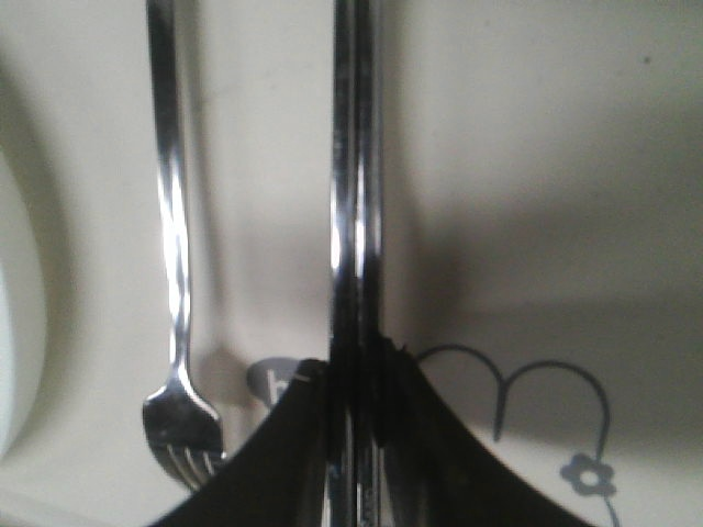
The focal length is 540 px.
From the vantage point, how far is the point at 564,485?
0.422 ft

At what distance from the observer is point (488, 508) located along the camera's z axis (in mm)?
63

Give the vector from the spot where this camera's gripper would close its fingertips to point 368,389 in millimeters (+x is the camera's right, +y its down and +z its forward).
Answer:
(2, -1, 4)

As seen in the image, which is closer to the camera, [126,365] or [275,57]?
[275,57]

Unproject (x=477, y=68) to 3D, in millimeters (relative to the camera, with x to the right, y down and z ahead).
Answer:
(26, -37, 111)

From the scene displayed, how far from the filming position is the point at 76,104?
14.0 cm

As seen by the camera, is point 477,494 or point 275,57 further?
point 275,57

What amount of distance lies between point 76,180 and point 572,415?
138 millimetres

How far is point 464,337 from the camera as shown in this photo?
12.7 cm

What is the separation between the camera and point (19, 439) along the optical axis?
0.602 feet

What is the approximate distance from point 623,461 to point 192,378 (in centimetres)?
11.1

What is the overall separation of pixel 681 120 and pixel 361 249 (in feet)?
0.217

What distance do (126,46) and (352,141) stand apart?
0.062m

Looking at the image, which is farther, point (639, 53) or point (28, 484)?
point (28, 484)

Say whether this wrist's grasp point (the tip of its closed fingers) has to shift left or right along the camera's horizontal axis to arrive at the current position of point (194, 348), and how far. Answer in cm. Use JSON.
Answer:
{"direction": "left", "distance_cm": 4.5}

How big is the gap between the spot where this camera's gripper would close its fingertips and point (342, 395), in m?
0.005

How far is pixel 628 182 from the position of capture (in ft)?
0.353

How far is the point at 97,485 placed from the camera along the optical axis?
17.9 centimetres

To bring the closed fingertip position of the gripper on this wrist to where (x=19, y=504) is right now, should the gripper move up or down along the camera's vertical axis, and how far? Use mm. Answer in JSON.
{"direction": "down", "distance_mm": 59}

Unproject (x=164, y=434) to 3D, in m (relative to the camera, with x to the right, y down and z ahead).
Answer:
(-0.048, 0.048, 0.142)

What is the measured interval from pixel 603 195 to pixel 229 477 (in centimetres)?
8.7

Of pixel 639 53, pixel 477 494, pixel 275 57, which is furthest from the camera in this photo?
pixel 275 57

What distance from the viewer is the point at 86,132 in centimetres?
14.1

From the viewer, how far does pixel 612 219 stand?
110 mm

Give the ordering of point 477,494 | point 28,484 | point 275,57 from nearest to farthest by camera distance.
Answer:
point 477,494 → point 275,57 → point 28,484

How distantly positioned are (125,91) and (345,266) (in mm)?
71

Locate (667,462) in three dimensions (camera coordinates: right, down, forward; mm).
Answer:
(70, 47, 120)
